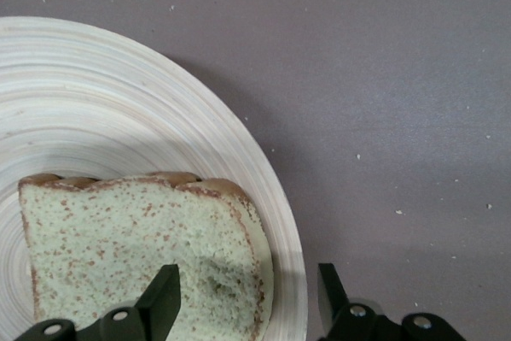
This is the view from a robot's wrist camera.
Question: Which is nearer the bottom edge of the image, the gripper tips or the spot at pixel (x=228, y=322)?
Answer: the spot at pixel (x=228, y=322)

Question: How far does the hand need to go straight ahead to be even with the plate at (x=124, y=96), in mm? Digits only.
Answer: 32

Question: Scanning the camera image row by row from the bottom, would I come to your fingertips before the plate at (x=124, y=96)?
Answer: yes

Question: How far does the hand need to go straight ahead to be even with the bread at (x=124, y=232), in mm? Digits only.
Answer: 18

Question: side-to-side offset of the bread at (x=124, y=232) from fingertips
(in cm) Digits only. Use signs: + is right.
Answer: -6.9

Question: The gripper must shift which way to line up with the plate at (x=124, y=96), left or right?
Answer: left

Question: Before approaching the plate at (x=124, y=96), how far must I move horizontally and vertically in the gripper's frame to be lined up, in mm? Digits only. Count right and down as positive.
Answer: -71, -91

